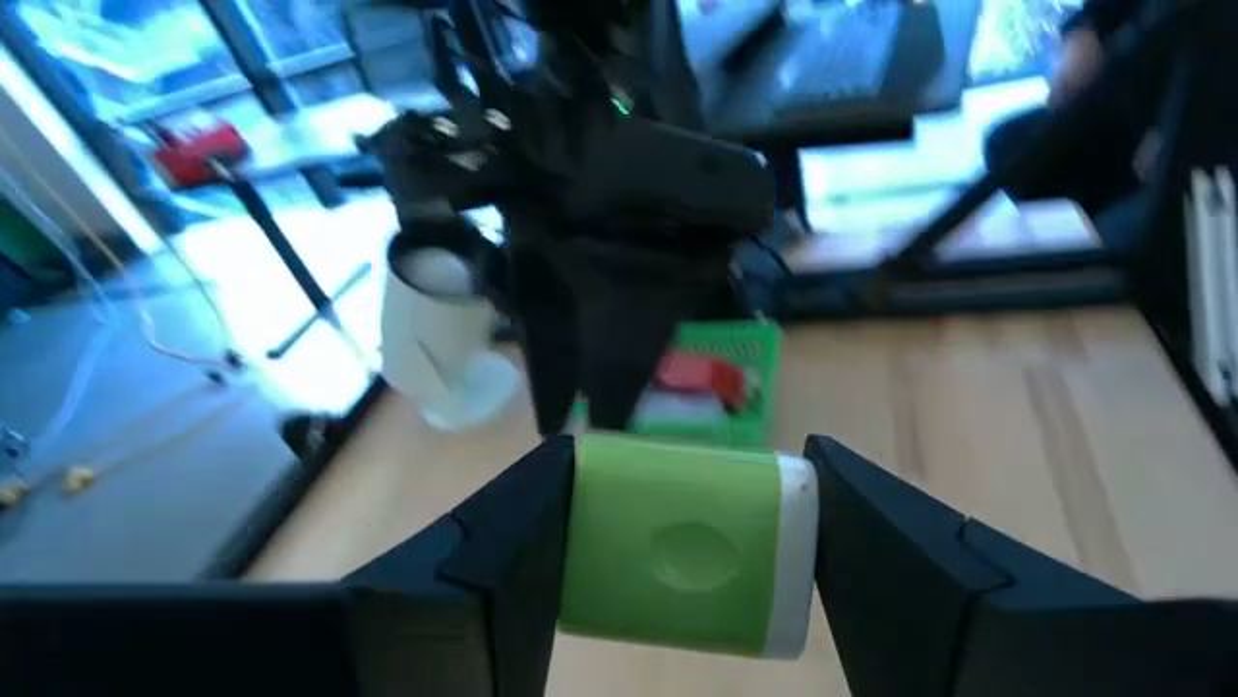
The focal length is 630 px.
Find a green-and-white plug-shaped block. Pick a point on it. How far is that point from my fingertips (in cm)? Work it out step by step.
Where the fingertips would meet: pixel (682, 464), depth ≈ 11.0 cm
Green-and-white plug-shaped block: pixel (689, 560), depth ≈ 9.2 cm
Forward = object depth - fingertip depth = 9.2 - 11.0 = -1.8 cm
Right of the fingertips ≈ -0.1 cm
Down from the fingertips ≈ 1.1 cm
Distance = √(forward² + right² + down²) = √((-1.8)² + (-0.1)² + 1.1²) = 2.1 cm
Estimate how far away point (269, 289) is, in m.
3.44
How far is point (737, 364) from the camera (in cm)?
54.0
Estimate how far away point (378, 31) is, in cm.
272.6
